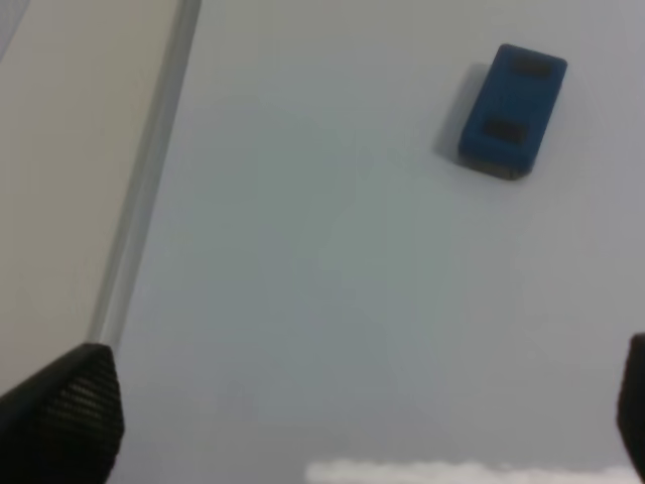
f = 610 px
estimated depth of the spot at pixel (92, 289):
427 mm.
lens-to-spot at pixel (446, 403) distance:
385 mm.
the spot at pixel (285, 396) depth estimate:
389 mm.
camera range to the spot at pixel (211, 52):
512 mm.
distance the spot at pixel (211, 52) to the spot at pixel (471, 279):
281 mm.
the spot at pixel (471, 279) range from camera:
421 mm.
